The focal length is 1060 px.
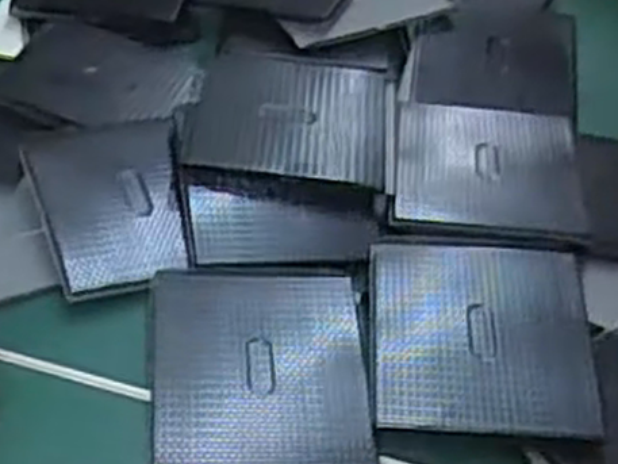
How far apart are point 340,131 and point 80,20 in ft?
0.656

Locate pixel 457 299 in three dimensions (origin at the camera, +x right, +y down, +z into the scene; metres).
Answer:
(0.070, 0.032, 0.515)

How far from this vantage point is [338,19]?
25.79 inches

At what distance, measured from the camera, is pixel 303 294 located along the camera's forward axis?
20.47 inches

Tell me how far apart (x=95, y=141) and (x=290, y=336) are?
165 millimetres

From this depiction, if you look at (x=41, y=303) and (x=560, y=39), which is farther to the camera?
(x=560, y=39)

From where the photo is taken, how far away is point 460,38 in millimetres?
668

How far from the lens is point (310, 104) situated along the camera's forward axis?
602 millimetres

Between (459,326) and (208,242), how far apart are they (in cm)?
13.1

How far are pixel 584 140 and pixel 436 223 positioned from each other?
0.123 m

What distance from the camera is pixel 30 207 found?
0.543 metres

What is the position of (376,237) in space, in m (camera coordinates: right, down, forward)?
(0.034, 0.003, 0.553)

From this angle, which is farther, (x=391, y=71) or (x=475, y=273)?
(x=391, y=71)

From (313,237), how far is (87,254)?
0.381ft

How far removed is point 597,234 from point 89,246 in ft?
0.847

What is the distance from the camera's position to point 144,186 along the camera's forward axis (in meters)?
0.558

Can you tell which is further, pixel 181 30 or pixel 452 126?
pixel 181 30

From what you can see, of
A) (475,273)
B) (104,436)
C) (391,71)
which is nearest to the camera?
(104,436)

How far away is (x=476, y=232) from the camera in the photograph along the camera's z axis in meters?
0.548

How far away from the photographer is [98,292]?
1.686ft

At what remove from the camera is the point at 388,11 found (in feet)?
2.182

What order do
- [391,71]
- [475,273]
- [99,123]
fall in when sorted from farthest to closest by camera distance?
[391,71] → [99,123] → [475,273]

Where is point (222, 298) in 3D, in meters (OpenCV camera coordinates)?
(-0.042, 0.032, 0.516)
